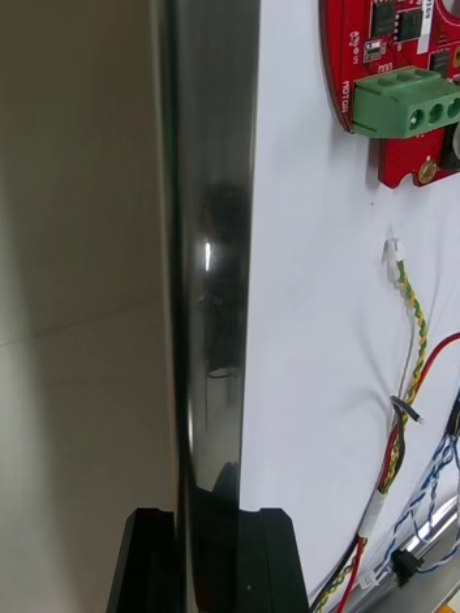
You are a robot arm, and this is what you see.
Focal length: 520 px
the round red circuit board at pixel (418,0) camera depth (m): 0.131
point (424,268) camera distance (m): 0.202
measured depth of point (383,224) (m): 0.175
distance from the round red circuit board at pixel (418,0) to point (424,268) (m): 0.100
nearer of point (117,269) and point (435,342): point (117,269)
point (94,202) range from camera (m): 0.110
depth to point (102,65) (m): 0.097
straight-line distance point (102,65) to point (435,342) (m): 0.192
